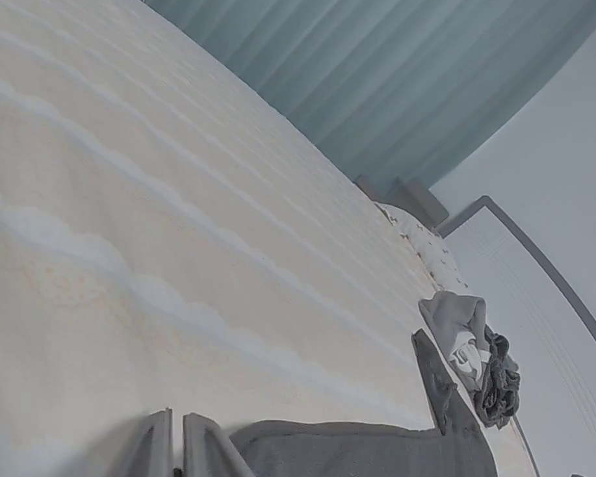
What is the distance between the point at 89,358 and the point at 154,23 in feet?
2.677

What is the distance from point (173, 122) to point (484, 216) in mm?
1769

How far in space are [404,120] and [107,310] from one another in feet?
5.995

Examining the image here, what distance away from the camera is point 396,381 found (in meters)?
0.316

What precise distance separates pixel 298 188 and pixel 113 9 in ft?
1.435

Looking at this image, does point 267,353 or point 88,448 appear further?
point 267,353

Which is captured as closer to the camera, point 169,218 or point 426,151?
point 169,218

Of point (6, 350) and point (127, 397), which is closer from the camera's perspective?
point (6, 350)

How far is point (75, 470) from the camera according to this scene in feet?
0.201

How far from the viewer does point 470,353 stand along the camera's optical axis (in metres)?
0.653

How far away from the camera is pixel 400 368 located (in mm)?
355

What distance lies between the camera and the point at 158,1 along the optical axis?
3.468ft

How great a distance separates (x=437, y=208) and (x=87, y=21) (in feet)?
6.071

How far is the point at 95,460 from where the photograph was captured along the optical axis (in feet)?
0.221

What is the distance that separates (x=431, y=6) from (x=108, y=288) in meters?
1.758

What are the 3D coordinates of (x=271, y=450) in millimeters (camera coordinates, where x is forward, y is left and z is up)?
(118, 5, -81)

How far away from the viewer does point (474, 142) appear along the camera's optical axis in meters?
1.903

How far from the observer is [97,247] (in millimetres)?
115

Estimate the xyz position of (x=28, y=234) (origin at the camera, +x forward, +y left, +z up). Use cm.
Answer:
(9.0, 8.9, 0.2)

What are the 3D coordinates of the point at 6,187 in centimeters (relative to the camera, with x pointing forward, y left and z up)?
(9.1, 10.3, 2.0)

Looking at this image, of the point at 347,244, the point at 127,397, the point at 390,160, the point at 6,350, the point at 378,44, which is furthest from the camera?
the point at 390,160

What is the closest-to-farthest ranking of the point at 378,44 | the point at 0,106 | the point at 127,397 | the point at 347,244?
the point at 127,397 → the point at 0,106 → the point at 347,244 → the point at 378,44

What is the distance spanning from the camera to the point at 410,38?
56.47 inches
